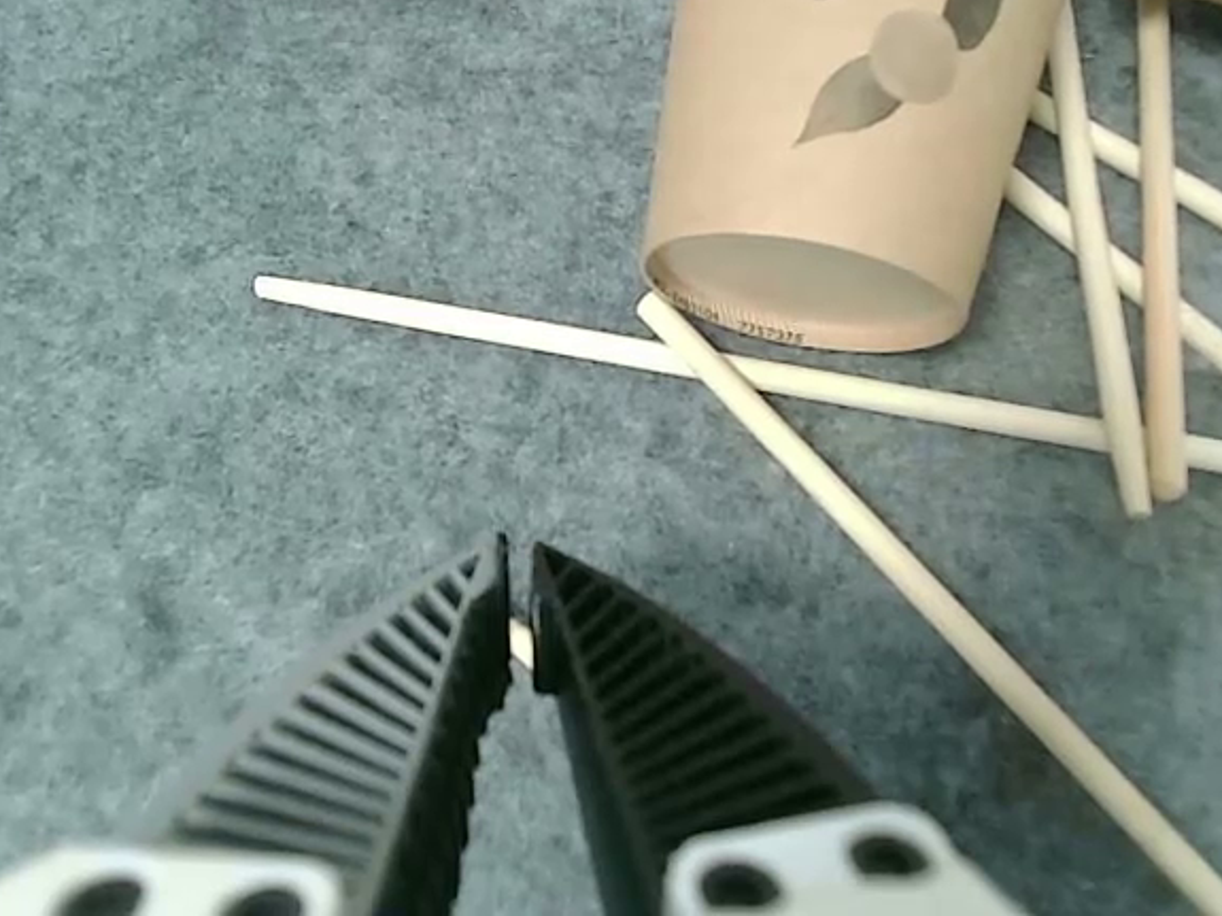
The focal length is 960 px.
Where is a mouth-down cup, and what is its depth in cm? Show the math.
Position in the image: (866, 107)
Edge pixels: (665, 81), (1021, 131)
Apparent span = sqrt((1021 - 665)^2 + (131 - 81)^2) = 359 px
Physical span ≈ 5.2 cm
Distance from the camera = focal length * physical span / apparent span = 960 * 5.2 / 359 = 13.9 cm
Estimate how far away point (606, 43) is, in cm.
20.3
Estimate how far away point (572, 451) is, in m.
0.17
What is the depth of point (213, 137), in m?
0.20
